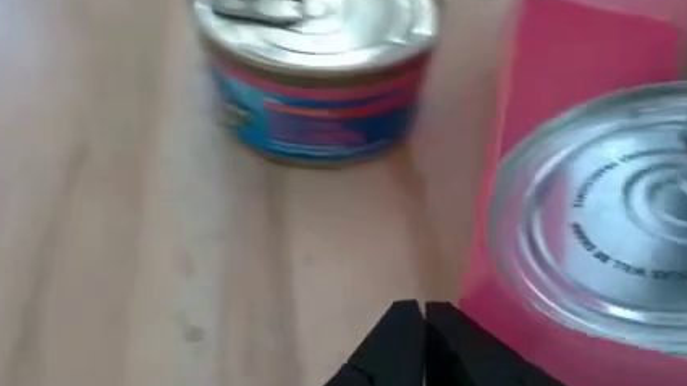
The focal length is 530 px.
What distance separates the spot at column 162, row 68 from the camera? Reply in plain English.
The estimated depth of the spot at column 162, row 68 from the camera is 8.7 inches.
How far off is the spot at column 31, row 21 from whoever took this picture? Reply in plain English.
The scene depth at the spot at column 31, row 21 is 9.4 inches.
how far away is the spot at column 291, row 289 from the camera in this shot
Reply in plain English.
The distance from the camera to the spot at column 291, row 289 is 6.1 inches.
For this image, determine the depth of the spot at column 151, row 126. Reply in plain English.
The distance between the lens and the spot at column 151, row 126 is 7.8 inches.
Find the depth of the spot at column 8, row 39. Reply in plain English.
From the look of it, the spot at column 8, row 39 is 9.0 inches from the camera.
What's the camera's distance to the spot at column 73, row 23? Reply in plain English.
The estimated depth of the spot at column 73, row 23 from the camera is 9.4 inches.
